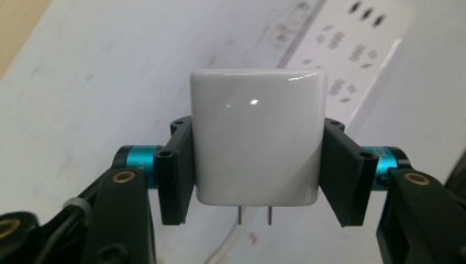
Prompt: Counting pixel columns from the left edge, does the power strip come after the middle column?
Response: yes

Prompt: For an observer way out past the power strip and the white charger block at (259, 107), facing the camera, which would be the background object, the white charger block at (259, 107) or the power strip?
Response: the white charger block

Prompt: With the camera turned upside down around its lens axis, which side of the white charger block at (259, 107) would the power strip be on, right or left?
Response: left

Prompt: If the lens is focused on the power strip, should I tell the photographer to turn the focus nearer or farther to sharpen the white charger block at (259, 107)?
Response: nearer

